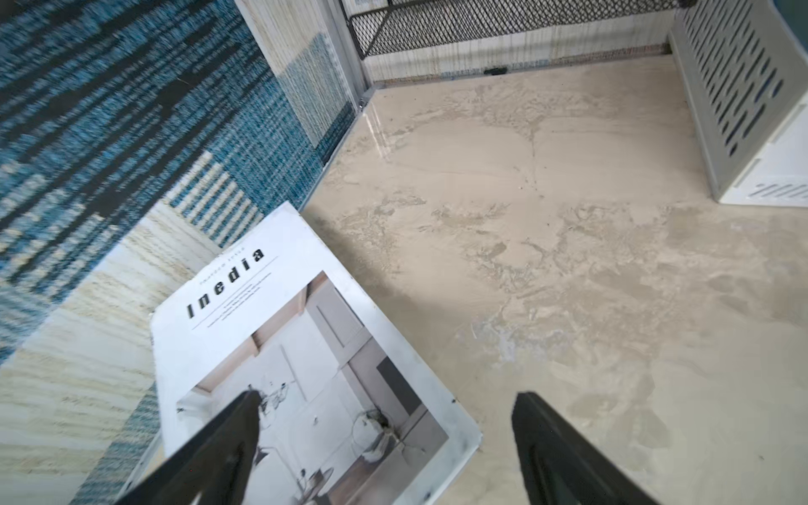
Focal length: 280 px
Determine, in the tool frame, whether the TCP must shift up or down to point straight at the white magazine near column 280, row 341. down
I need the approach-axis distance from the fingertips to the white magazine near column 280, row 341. 101 millimetres
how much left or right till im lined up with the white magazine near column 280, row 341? 88 millimetres to the left
